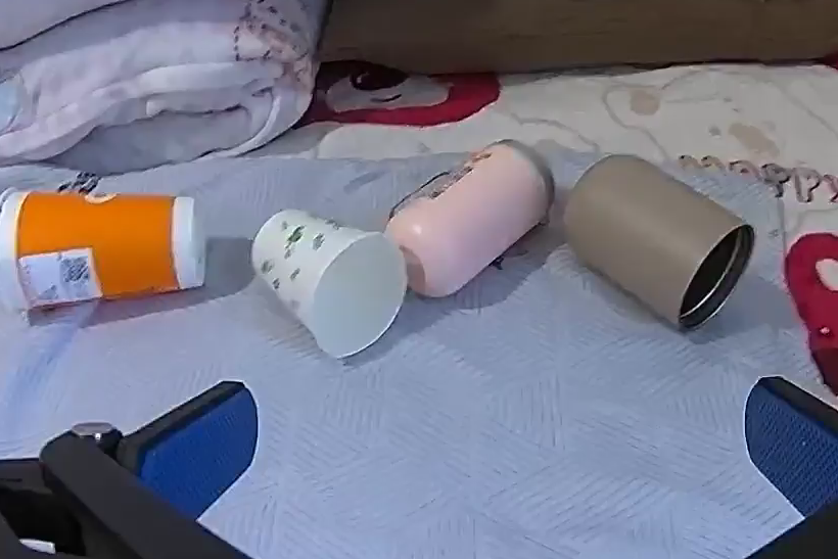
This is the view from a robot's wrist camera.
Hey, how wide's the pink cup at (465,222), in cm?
I'd estimate 5.4 cm.

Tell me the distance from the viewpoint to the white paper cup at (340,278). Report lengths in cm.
Close to 39.5 cm.

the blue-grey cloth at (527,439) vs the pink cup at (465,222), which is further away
My answer is the pink cup.

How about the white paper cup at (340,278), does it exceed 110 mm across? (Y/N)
N

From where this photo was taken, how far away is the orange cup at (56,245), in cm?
39.7 cm or so.

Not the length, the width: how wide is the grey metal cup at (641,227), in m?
It measures about 0.069 m.

